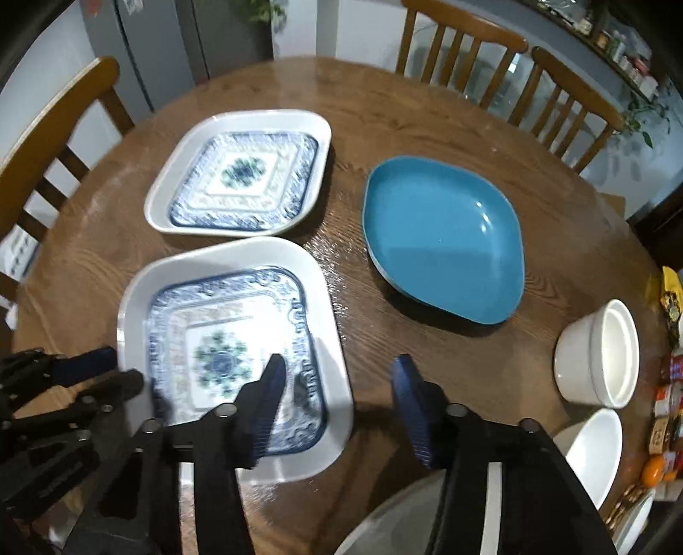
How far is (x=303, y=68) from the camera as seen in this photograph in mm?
289

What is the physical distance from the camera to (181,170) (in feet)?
0.663

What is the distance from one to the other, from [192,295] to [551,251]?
321 millimetres

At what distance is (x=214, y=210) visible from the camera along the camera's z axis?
18.9 centimetres

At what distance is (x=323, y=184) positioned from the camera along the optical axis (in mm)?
202

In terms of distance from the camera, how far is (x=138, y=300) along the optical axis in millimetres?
156

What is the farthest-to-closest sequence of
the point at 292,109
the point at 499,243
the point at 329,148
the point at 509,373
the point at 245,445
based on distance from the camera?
1. the point at 292,109
2. the point at 329,148
3. the point at 499,243
4. the point at 509,373
5. the point at 245,445

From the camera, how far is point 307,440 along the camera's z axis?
13.9 centimetres

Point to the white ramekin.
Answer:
(598, 354)

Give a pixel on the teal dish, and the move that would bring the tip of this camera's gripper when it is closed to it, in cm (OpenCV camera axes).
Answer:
[444,238], offset (8.1, -7.8, 6.2)

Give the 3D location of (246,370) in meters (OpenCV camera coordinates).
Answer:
(-0.058, 0.049, 0.151)

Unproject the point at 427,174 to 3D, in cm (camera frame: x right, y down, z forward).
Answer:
(7.7, -10.1, 20.3)

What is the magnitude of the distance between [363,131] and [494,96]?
84.6 centimetres

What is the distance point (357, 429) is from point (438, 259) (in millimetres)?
131

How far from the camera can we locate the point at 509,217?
0.193 metres

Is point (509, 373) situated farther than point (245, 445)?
Yes

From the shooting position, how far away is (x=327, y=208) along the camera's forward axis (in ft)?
0.635

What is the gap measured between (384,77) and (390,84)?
0.082 ft

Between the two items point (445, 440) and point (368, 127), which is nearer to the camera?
point (445, 440)
